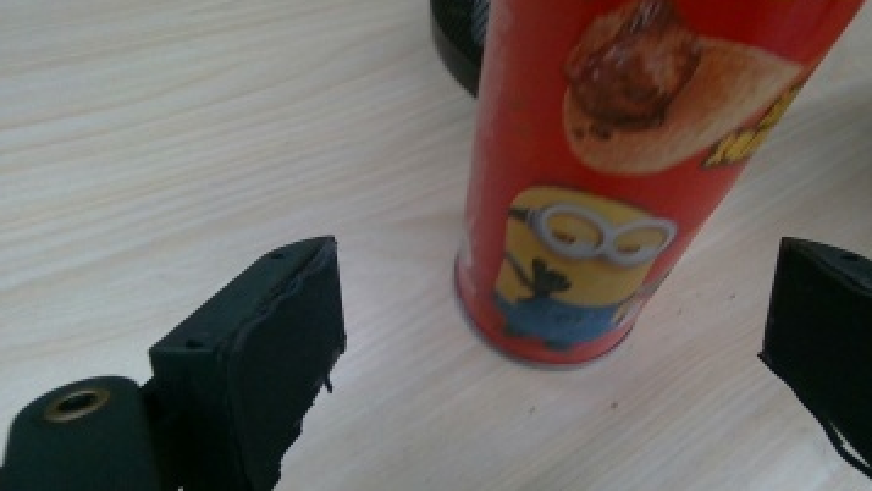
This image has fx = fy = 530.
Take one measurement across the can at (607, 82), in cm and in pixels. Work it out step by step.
Physical size ≈ 6.1 cm
Edge pixels: (493, 1), (738, 175)
Size in pixels = sqrt((738 - 493)^2 + (175 - 1)^2) = 301 px
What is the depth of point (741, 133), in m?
0.097
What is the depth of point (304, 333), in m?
0.077
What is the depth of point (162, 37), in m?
0.250
